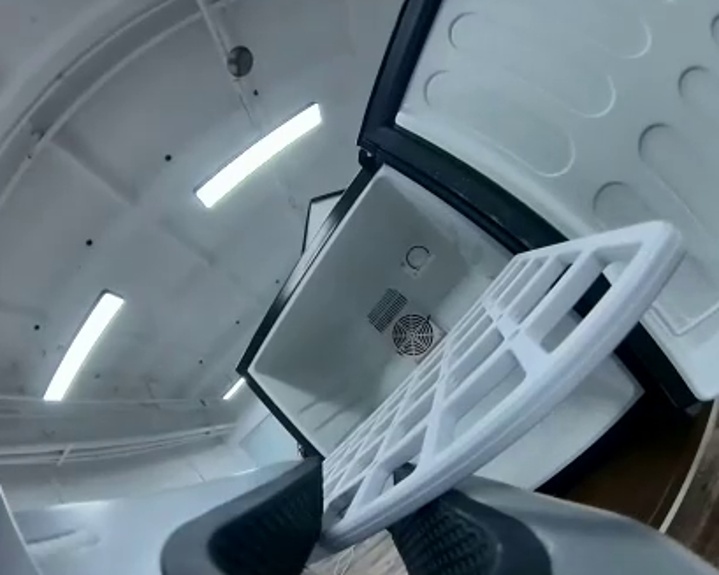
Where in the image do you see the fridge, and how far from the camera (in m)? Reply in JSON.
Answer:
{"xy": [385, 289], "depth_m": 0.527}

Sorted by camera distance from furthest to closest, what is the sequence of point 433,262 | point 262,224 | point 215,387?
point 215,387, point 262,224, point 433,262

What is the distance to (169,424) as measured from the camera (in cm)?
321.7

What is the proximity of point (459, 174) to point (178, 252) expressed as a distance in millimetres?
3217

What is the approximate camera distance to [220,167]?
171.7 cm

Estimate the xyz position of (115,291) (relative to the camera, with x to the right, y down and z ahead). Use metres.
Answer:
(-2.565, -0.064, 2.242)

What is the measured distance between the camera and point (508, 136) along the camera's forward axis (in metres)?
0.200

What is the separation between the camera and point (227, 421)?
4.223 metres

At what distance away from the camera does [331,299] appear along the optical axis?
44.9 cm

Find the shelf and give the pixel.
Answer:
(515,349)

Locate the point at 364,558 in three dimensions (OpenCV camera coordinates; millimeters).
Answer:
(58, 2613, 1794)

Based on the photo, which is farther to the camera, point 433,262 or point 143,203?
point 143,203

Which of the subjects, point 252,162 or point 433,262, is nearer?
point 433,262

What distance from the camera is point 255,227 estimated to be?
10.939 ft

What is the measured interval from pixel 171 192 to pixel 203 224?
54.2cm

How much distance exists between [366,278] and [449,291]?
155 millimetres

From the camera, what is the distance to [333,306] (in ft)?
1.553

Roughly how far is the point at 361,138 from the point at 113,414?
14.204ft

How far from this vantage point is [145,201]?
205.5cm
